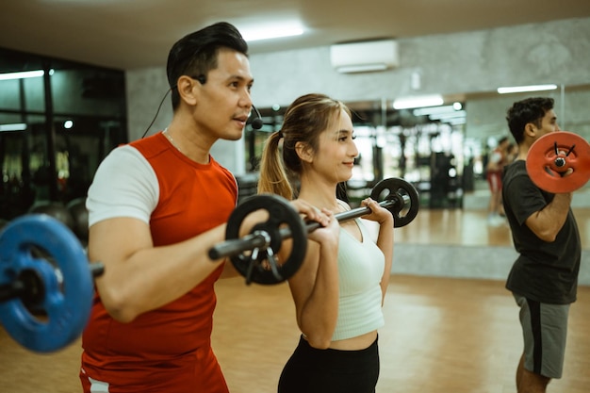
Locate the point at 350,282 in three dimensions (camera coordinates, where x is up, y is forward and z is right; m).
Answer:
(-0.22, 1.28, 0.14)

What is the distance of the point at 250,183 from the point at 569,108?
3.47 metres

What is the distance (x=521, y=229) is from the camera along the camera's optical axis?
83.8 inches

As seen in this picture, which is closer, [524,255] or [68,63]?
[524,255]

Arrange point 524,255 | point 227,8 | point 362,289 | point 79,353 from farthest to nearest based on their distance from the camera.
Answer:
point 227,8
point 79,353
point 524,255
point 362,289

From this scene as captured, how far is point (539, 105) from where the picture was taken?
2191 mm

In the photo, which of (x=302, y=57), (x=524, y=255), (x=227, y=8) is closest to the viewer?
(x=524, y=255)

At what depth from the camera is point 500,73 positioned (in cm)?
491

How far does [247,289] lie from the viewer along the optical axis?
191 inches

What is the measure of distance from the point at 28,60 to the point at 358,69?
12.3 ft

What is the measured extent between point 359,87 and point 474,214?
1988 millimetres

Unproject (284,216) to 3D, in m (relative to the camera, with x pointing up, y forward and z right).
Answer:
(-0.03, 0.89, -0.02)

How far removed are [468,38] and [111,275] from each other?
493cm

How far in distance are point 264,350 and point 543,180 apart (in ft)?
6.79

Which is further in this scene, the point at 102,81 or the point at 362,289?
the point at 102,81

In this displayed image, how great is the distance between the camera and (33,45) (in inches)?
209

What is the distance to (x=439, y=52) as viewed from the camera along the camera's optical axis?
5.12m

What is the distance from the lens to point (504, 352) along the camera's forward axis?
3127 millimetres

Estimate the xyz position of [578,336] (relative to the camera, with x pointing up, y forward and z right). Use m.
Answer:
(-0.93, 3.34, 1.88)

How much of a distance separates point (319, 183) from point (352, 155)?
0.12 m

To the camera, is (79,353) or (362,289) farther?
(79,353)

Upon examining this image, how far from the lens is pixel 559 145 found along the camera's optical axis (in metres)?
1.91

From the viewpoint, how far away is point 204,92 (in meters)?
1.09
